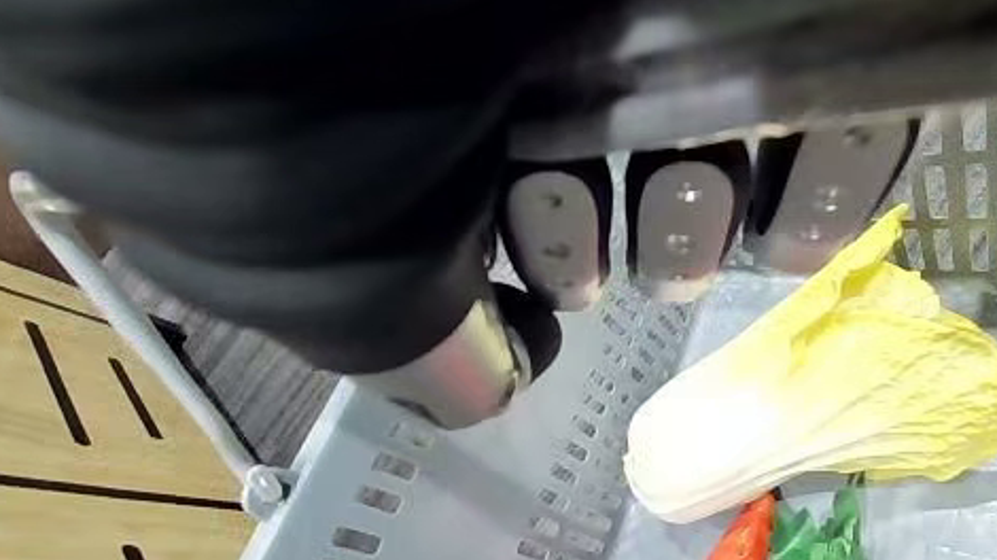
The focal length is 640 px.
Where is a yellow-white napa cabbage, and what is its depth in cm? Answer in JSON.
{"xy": [838, 395], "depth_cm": 26.2}
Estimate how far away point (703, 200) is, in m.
0.089
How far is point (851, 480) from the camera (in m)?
0.295
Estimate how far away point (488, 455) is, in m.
0.274
